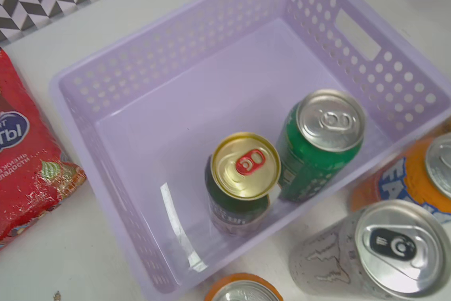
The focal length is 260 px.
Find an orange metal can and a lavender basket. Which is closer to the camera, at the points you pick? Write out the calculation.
Orange metal can: pixel (447, 175), depth ≈ 20.0 cm
Lavender basket: pixel (212, 74), depth ≈ 37.9 cm
Compare the depths: 20.0 < 37.9
Closer to the camera: orange metal can
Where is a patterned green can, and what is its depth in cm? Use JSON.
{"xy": [320, 140], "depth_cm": 21.8}
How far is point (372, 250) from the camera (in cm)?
16.3
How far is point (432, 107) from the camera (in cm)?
27.7
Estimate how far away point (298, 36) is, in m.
0.390
